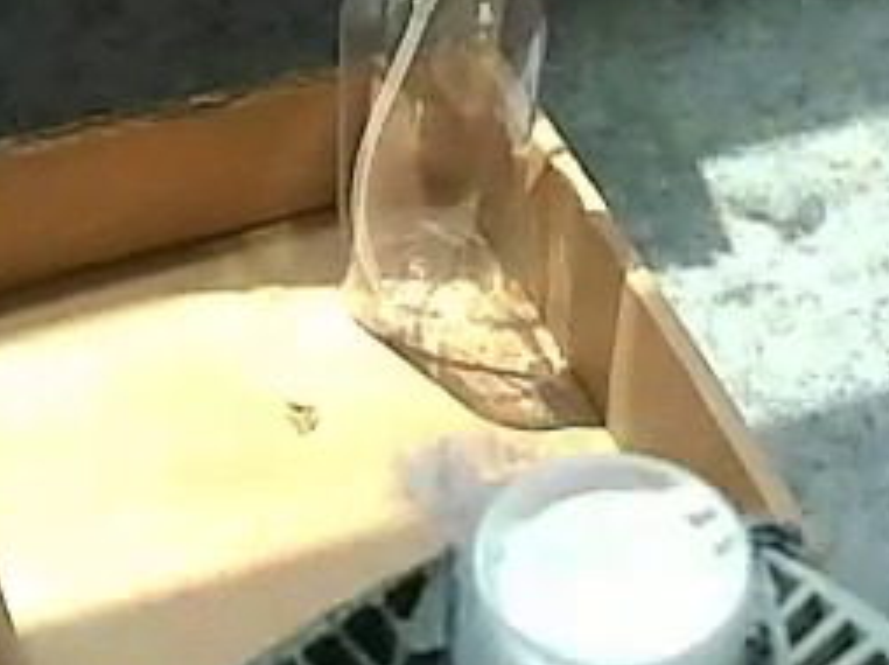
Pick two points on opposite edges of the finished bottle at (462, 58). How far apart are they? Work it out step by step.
Real span ≈ 4.1 cm
Opposite edges: (342, 63), (545, 55)
Span in the image = √((545 − 342)² + (63 − 55)²) = 203 px
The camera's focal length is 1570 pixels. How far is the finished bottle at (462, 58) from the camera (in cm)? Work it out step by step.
Depth = focal length × real span ÷ span in the image = 1570 × 4.1 ÷ 203 = 31.7 cm
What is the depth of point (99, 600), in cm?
31.6
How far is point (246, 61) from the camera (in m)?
0.416
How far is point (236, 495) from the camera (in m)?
0.335
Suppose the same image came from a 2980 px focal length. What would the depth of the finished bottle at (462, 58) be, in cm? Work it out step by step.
Depth = focal length × real span ÷ span in the image = 2980 × 4.1 ÷ 203 = 60.2 cm
